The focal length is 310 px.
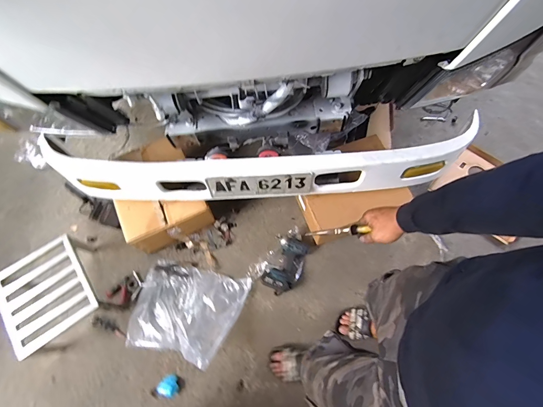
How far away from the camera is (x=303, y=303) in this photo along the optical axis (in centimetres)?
131.1

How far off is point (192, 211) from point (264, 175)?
0.385 meters

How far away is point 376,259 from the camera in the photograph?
1.376 m

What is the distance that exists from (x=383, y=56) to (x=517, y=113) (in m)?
1.329

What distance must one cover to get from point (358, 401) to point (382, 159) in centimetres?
77.4

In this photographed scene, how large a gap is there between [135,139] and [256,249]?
86.5 cm

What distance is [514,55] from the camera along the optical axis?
32.17 inches

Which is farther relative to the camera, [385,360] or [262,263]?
[262,263]

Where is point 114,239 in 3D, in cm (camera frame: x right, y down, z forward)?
(-74.3, 17.2, 146.1)

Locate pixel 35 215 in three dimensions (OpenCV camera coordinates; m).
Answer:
(-1.164, 0.058, 1.526)

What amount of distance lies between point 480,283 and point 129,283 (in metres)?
1.339

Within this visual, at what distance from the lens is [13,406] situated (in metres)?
1.219

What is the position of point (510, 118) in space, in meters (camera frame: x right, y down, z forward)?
(1.228, -0.439, 1.595)

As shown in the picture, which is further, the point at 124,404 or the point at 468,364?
the point at 124,404

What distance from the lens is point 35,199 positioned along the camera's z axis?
1.568m

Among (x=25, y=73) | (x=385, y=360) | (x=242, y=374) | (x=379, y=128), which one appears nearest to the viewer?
(x=385, y=360)

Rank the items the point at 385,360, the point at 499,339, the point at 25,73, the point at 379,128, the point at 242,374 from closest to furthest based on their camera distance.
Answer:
1. the point at 499,339
2. the point at 385,360
3. the point at 25,73
4. the point at 242,374
5. the point at 379,128

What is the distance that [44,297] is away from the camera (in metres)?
1.212

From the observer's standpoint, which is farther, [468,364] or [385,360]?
[385,360]

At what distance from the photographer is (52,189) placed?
157.7cm

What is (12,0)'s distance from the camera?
0.563m

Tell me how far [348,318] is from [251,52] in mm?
1044

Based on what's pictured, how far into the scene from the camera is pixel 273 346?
4.128ft
